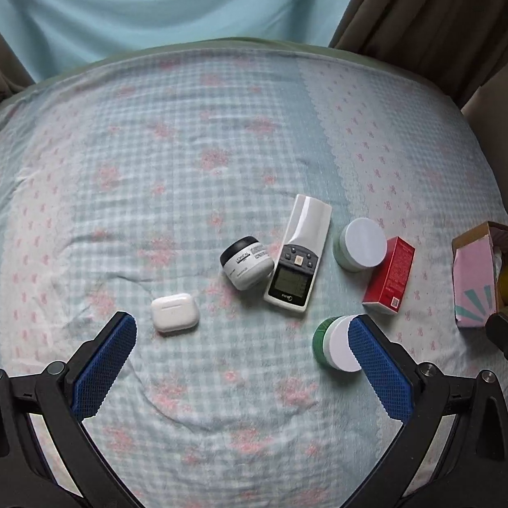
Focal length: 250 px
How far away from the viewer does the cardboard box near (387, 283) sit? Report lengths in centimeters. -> That's 29.8 cm.
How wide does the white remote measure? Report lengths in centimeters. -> The white remote: about 5.6 cm.
